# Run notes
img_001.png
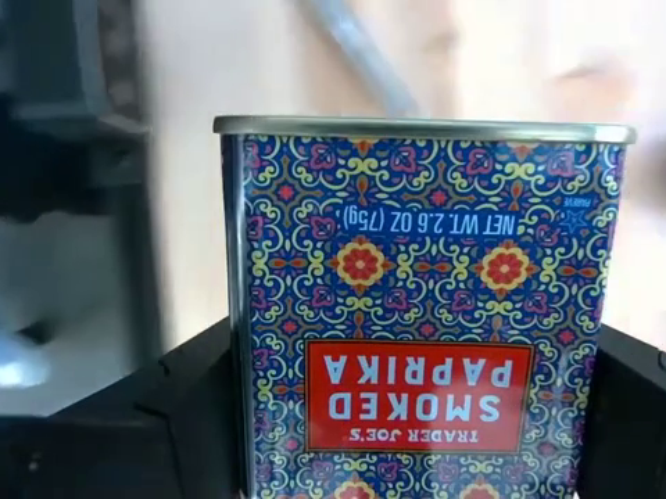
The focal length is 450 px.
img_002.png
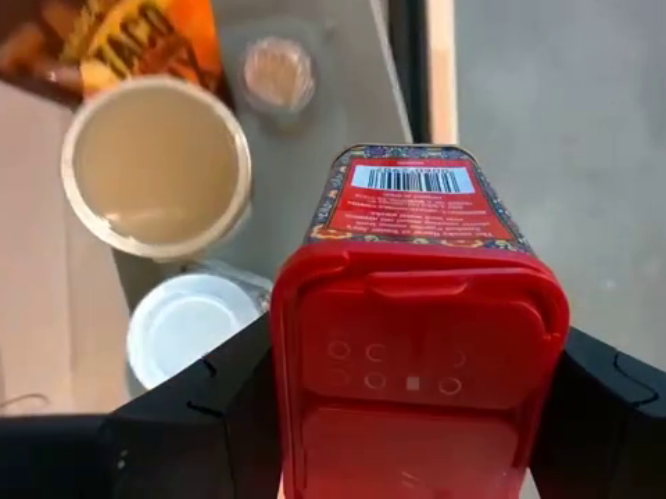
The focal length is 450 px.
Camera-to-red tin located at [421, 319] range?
2.8 in

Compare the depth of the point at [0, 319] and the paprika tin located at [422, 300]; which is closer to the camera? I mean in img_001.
The paprika tin located at [422, 300]

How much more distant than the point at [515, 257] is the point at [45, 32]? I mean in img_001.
3.1 in

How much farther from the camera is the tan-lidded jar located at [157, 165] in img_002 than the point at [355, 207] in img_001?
3.5 in

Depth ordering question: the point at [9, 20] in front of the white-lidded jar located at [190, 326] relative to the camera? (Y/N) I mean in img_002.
N

